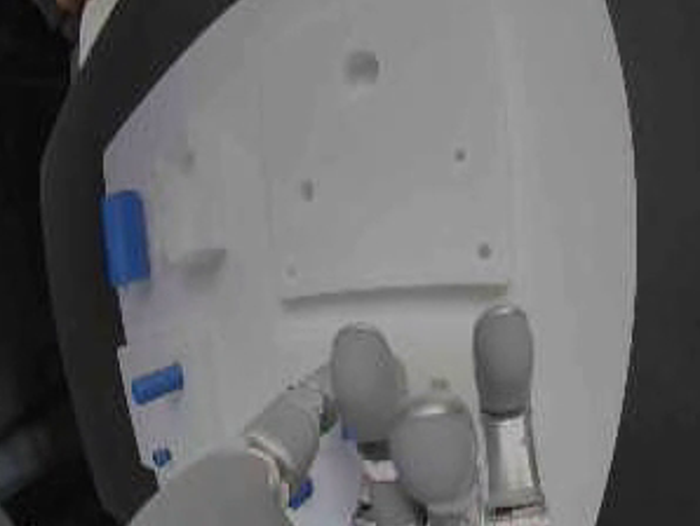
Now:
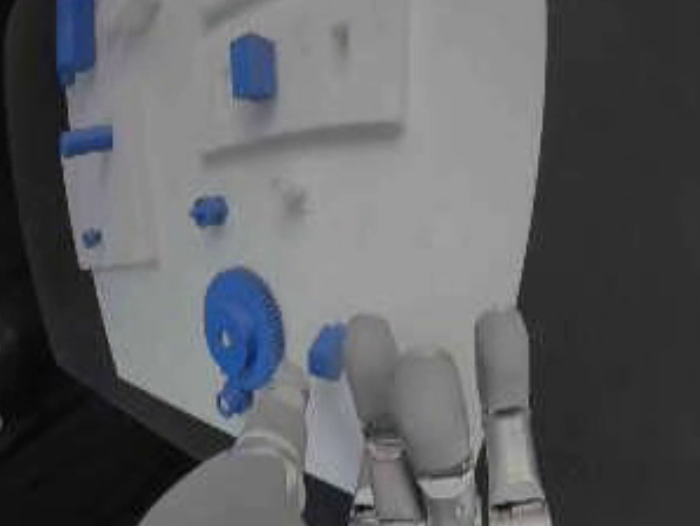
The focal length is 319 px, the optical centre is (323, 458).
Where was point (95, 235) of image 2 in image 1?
[165, 455]
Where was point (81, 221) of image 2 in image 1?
[143, 427]
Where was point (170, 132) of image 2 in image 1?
[247, 393]
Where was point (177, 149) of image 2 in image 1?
[256, 413]
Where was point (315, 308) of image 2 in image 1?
out of view
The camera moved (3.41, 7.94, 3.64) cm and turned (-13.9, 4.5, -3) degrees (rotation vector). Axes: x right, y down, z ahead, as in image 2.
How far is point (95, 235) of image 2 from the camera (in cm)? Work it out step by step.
Same point in image 1: (165, 455)
Lens distortion: too large to triangulate
Depth ≈ 20.0 cm
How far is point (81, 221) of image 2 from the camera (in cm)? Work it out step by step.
Same point in image 1: (143, 427)
Lens distortion: too large to triangulate
Depth ≈ 21.7 cm
